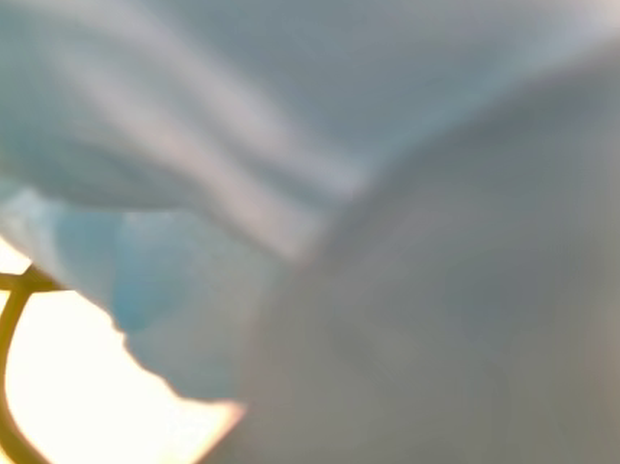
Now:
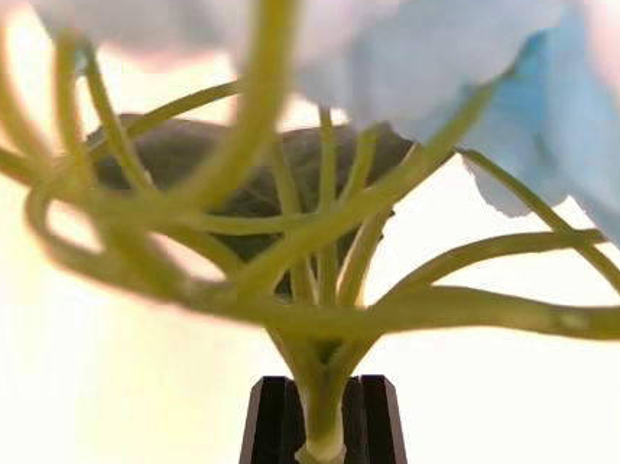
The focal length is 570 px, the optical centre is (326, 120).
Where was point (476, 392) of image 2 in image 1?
out of view
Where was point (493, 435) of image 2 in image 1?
out of view
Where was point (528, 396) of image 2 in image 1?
out of view
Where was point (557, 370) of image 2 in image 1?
out of view
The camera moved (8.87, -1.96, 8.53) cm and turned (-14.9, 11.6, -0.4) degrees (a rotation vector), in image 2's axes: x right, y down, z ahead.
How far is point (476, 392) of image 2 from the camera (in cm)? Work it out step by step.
Same point in image 1: out of view, so can't triangulate
Depth by eye ≈ 30.6 cm
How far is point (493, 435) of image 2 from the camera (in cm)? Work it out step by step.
Same point in image 1: out of view, so can't triangulate
Depth by eye ≈ 31.4 cm
